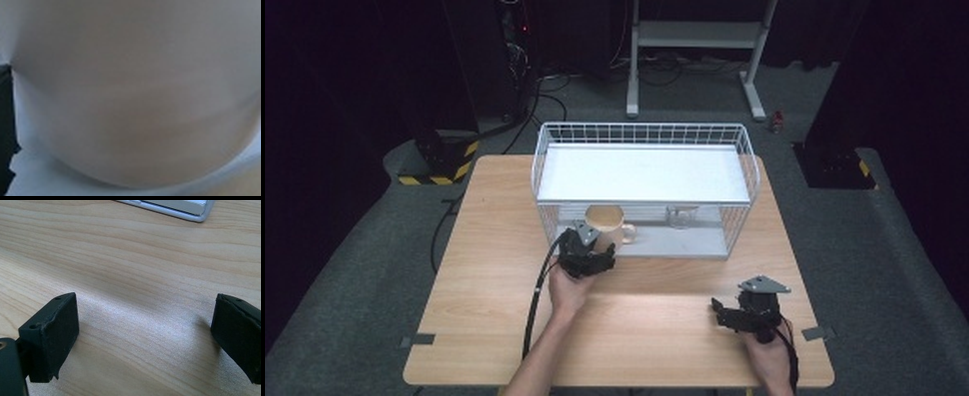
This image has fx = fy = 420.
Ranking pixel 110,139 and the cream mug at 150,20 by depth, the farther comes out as pixel 110,139.
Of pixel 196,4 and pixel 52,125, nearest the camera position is pixel 196,4.
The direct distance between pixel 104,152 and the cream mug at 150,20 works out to 4 centimetres.
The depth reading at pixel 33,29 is 7 centimetres.
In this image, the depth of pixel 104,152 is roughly 10 centimetres.
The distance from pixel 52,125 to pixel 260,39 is 5 centimetres.
